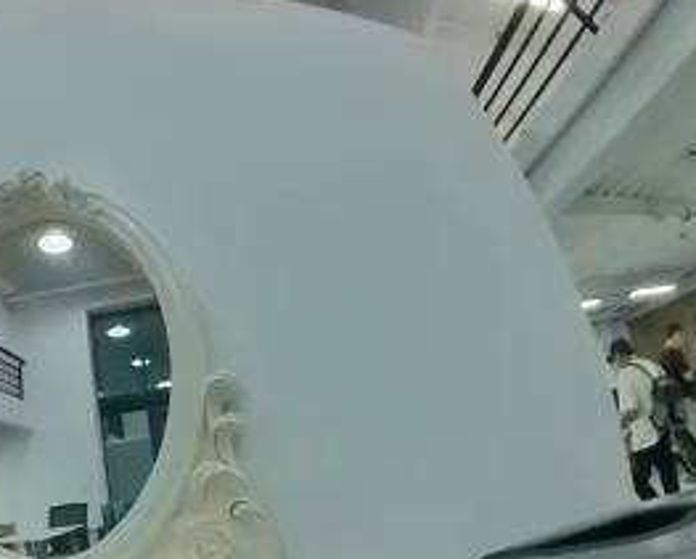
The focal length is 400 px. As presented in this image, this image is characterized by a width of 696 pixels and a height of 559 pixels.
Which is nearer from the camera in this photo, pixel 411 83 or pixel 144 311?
pixel 144 311

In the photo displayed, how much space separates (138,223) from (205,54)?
542 mm

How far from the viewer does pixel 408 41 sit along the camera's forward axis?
115.9cm

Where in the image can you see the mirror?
[54,390]

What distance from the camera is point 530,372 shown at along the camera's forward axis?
0.729 meters

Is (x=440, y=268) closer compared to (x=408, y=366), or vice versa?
(x=408, y=366)

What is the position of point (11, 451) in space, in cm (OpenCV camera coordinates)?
(-49.3, 23.8, 41.4)

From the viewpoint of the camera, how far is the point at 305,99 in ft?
2.962

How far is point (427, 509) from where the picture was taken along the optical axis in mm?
556

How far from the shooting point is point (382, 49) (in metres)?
1.096

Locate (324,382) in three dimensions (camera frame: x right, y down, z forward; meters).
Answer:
(-0.032, 0.155, 0.603)

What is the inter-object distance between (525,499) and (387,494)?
0.253 metres

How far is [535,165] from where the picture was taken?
3.264m

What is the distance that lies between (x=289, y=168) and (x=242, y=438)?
514 mm

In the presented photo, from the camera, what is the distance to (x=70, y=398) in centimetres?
48.2

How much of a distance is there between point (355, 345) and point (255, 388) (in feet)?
0.579

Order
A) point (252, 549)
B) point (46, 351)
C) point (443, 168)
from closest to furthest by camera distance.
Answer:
point (252, 549) < point (46, 351) < point (443, 168)

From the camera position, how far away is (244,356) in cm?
58.6
